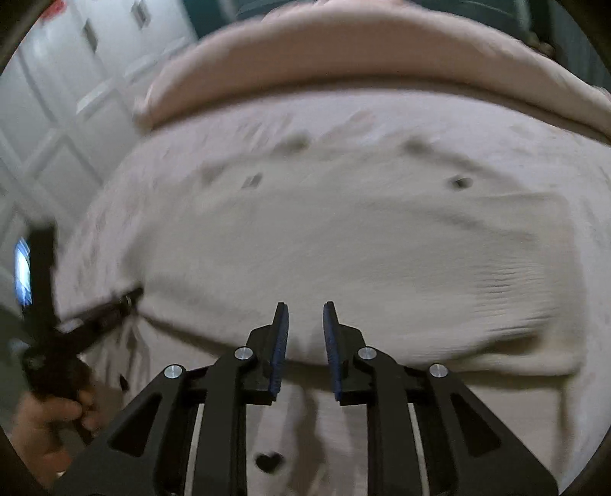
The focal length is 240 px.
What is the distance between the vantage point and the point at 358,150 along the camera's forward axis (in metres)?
0.262

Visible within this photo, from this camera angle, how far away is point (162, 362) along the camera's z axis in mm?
165

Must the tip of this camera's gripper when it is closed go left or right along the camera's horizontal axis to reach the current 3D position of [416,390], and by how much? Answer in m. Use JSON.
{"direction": "right", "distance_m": 0.036}

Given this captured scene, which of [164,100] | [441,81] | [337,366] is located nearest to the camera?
[337,366]

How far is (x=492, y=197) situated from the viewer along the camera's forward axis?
187 mm

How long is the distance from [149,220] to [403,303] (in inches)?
12.77

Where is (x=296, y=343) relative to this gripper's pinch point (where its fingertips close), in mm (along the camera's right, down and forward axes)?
(-8, 30, 28)

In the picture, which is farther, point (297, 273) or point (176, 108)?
point (176, 108)

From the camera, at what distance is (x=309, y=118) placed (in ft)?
1.091

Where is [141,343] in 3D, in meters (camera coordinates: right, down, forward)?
(-0.164, 0.094, 0.179)

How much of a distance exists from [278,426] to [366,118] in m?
0.376

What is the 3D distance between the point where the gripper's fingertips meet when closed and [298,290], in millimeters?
52

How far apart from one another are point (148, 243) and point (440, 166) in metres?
0.364

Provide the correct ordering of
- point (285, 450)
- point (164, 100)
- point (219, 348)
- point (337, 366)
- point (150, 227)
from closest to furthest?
point (337, 366)
point (285, 450)
point (219, 348)
point (150, 227)
point (164, 100)

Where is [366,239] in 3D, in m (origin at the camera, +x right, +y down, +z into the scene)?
(0.051, -0.008, 0.193)

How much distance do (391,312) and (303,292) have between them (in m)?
0.068

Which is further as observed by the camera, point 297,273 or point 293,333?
point 297,273

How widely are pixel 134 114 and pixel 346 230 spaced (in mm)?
715

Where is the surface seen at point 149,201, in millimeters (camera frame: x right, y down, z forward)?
(-246, -73, 307)

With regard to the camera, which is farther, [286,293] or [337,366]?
[286,293]

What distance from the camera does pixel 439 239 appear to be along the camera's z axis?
0.178 meters

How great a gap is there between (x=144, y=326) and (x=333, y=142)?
0.306 meters

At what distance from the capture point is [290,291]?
0.181 m

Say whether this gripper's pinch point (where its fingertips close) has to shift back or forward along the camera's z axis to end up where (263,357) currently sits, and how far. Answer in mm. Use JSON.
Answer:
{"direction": "back", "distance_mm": 50}

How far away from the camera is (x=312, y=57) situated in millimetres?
379

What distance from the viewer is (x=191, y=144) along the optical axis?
1.252ft

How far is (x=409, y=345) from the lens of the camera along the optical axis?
0.130m
